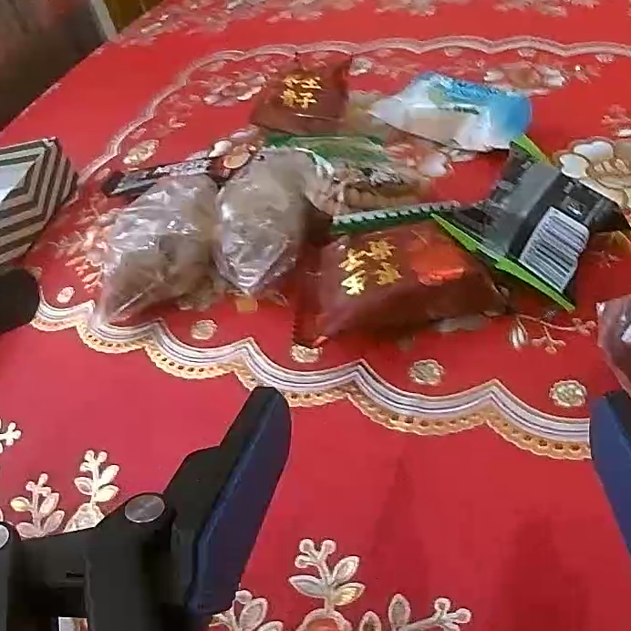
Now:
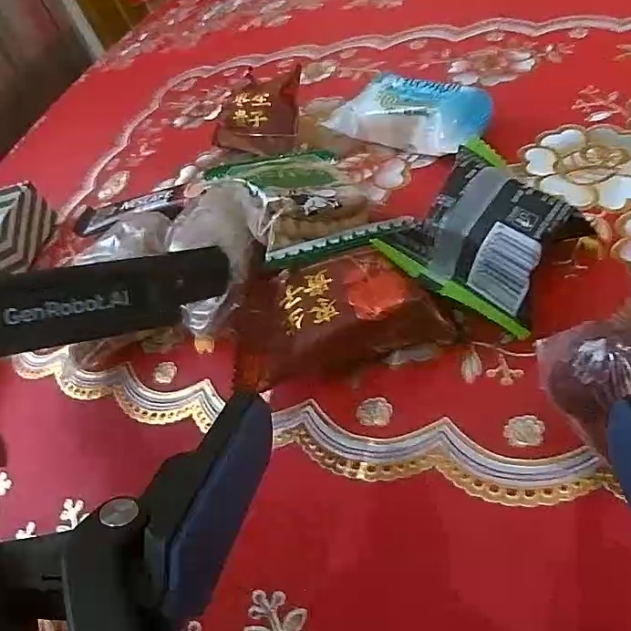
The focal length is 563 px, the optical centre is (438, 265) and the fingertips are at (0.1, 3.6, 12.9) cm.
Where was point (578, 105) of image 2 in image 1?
[606, 120]
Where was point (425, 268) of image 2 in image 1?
[480, 244]
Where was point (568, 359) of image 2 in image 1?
[626, 318]
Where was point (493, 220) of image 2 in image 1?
[547, 205]
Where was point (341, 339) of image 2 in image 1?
[398, 303]
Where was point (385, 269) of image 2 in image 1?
[444, 241]
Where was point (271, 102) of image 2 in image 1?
[321, 86]
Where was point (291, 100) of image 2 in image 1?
[342, 86]
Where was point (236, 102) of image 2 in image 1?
[285, 82]
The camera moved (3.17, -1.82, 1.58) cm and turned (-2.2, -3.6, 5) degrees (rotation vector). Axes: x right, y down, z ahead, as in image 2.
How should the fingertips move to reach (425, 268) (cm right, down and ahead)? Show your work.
In image 1: (480, 244)
Lens distortion: small
Corrected for the turn = (480, 244) rotated by (2.2, 3.6, -5) degrees = (513, 217)
Disparity in x = 513 - 425 = 88 px
Pixels from centre = 513 - 438 = 75 px
Depth = (focal length * move right - pixels from centre * move ahead) / disparity = (563 * 3.17 - 75 * 1.58) / 88 = (1784.71 - 118.5) / 88 = 1666.21 / 88 = 18.9 cm
Right of the camera = (x - centre x) * depth / focal length = (425 - 438) * 18.9 / 563 = -0.4 cm
Down from the camera = (y - centre y) * depth / focal length = (268 - 265) * 18.9 / 563 = 0.1 cm
Offset = (right, down, depth) - fingertips = (-0.4, 0.1, 18.9) - (0.1, 3.6, 12.9) = (-0.5, -3.5, 6.0) cm
Between the fingers? no
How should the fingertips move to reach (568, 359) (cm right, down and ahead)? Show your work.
In image 1: (626, 318)
Lens distortion: small
Corrected for the turn = (626, 318) rotated by (2.2, 3.6, -5) degrees = (669, 279)
Disparity in x = 669 - 568 = 101 px
Pixels from centre = 669 - 438 = 231 px
Depth = (focal length * move right - pixels from centre * move ahead) / disparity = (563 * 3.17 - 231 * 1.58) / 101 = (1784.71 - 364.98) / 101 = 1419.73 / 101 = 14.1 cm
Right of the camera ≈ 3.4 cm
Down from the camera ≈ 2.4 cm
Offset = (right, down, depth) - fingertips = (3.4, 2.4, 14.1) - (0.1, 3.6, 12.9) = (3.3, -1.2, 1.2) cm
Between the fingers? maybe
